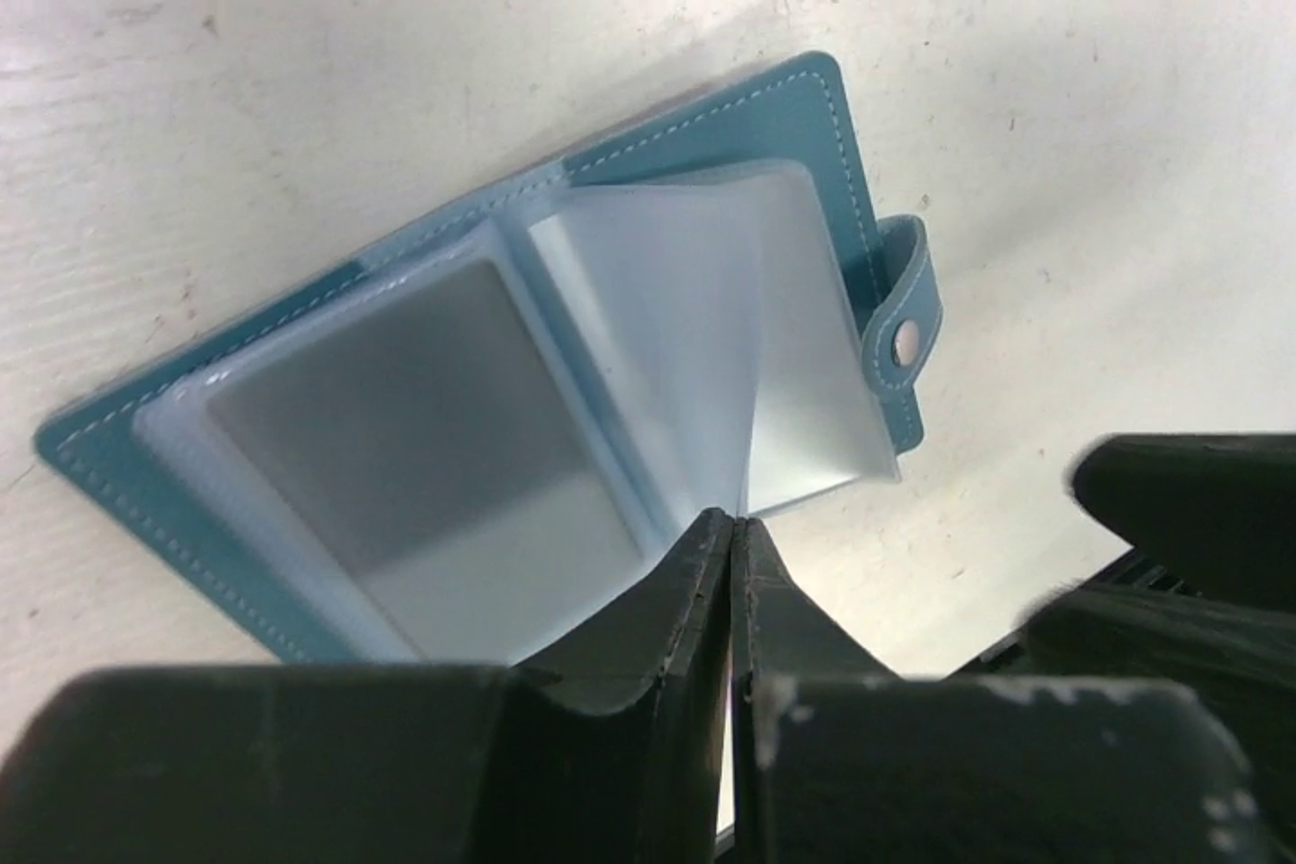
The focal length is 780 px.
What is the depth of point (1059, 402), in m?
0.30
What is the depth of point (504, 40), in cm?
14.4
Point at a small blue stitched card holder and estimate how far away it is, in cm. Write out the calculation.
Location: (618, 351)
Endpoints: (183, 577), (919, 221)
Apparent span = √((919 − 183)² + (577 − 221)²) = 818 px
Real span ≈ 17.0 cm
Depth = focal length × real span ÷ apparent span = 780 × 17.0 ÷ 818 = 16.2 cm
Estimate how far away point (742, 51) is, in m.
0.17
